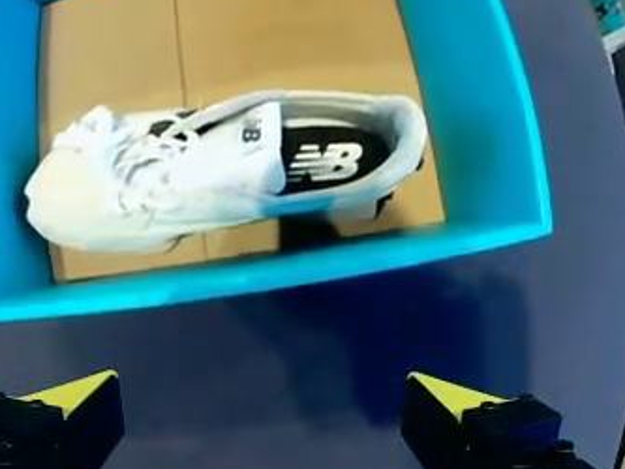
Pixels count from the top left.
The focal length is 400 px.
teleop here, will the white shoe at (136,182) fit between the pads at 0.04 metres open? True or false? False
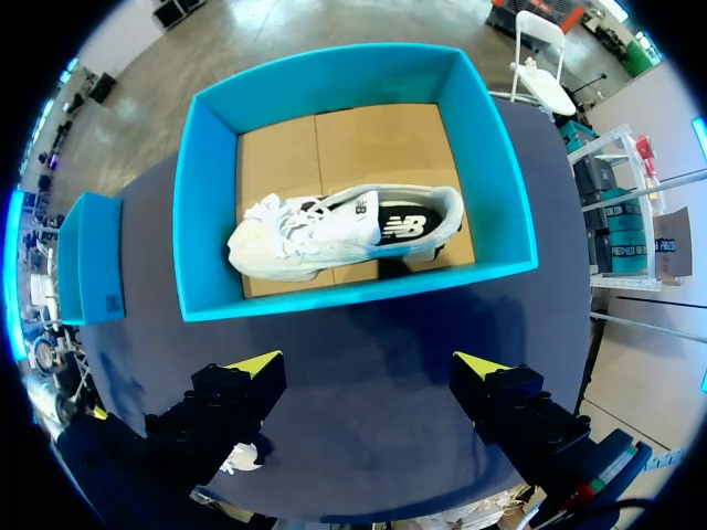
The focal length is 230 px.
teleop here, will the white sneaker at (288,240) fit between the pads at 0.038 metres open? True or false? False
